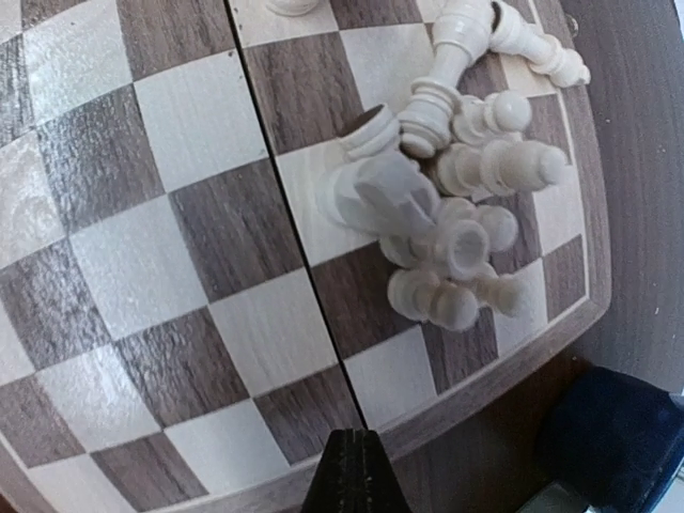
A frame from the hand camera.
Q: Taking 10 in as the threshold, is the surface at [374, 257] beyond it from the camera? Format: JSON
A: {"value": false}
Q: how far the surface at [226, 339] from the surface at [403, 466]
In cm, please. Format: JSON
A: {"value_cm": 11.8}
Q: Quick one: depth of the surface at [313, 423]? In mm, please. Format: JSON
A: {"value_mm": 105}
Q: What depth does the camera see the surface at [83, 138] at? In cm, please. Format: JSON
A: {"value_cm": 7.2}
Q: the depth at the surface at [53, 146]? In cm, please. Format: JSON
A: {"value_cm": 6.9}
